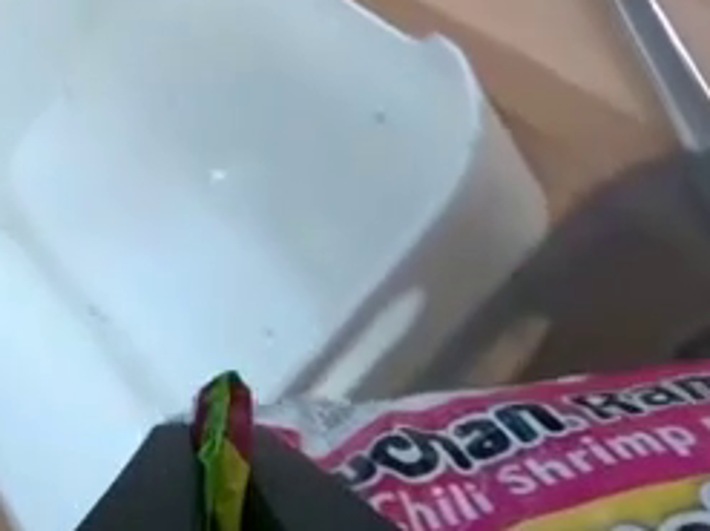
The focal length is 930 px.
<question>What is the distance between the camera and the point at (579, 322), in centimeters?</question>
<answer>Around 16.2 cm</answer>
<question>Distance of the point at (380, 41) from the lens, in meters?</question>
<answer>Around 0.276 m</answer>
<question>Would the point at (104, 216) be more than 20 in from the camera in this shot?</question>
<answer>No</answer>
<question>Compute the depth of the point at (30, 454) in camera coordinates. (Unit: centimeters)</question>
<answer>Around 21.7 cm</answer>
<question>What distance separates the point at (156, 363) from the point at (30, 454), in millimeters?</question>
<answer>Around 75 mm</answer>
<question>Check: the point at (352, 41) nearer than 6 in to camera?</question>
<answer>No</answer>
